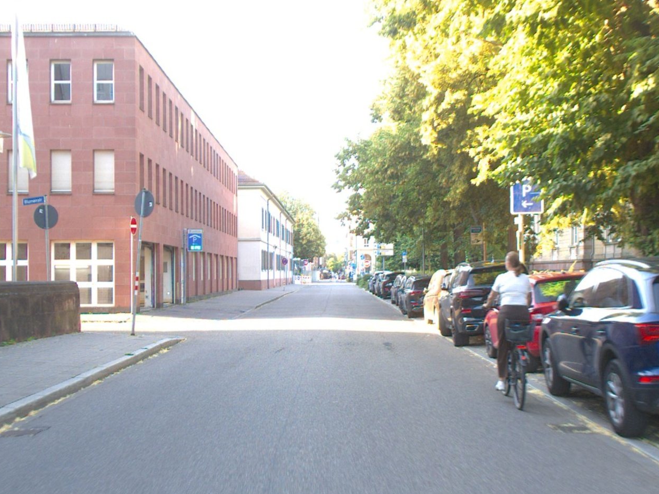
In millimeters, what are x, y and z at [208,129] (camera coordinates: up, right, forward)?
(6416, -6923, 48440)

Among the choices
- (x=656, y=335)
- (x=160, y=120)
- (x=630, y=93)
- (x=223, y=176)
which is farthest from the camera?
(x=223, y=176)

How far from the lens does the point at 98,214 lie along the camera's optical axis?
97.2ft

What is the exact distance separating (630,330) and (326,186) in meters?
41.4

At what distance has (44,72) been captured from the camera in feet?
97.7

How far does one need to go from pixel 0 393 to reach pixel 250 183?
197ft

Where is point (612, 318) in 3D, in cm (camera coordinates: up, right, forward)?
(-69, 285, 856)

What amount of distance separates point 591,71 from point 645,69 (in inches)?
68.1

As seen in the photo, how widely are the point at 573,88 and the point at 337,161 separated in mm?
30030

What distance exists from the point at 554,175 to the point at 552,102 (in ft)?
7.02

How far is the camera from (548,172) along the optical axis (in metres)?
19.4

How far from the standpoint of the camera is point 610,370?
8.71 m

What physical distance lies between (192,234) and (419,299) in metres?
12.6

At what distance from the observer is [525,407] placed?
9841 mm

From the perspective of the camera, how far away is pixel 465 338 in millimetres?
18599

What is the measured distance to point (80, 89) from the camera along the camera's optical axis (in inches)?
1171

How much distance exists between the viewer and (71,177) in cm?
2984

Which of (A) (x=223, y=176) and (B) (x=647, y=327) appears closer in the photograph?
(B) (x=647, y=327)

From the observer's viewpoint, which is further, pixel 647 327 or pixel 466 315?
pixel 466 315

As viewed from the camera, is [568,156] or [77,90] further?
[77,90]

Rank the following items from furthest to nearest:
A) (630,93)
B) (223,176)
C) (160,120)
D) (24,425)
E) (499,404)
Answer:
(223,176) → (160,120) → (630,93) → (499,404) → (24,425)

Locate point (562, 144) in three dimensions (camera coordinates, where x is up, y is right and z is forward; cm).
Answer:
(205, 488, 1788)

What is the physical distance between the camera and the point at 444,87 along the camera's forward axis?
29.2 m
